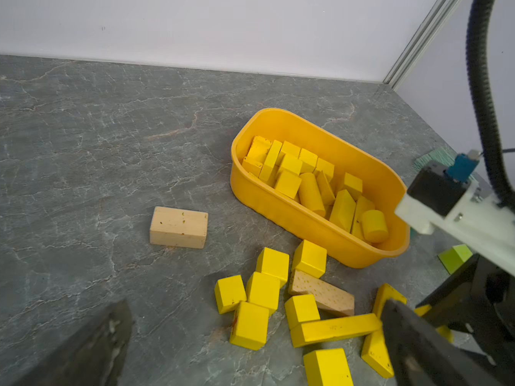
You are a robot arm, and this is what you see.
(1) In camera terms, the target is the yellow-orange oval plastic tub at [277, 124]: what left/right, up/down and forward/back move should the plain tan wooden block at [178, 228] make to get there?
Solution: 12.3 cm to the right, 12.9 cm up, 14.1 cm forward
(2) The gripper's maximum opening is 8 cm. Is the plain tan wooden block at [178, 228] narrow enough to go between the fingers?
Solution: yes
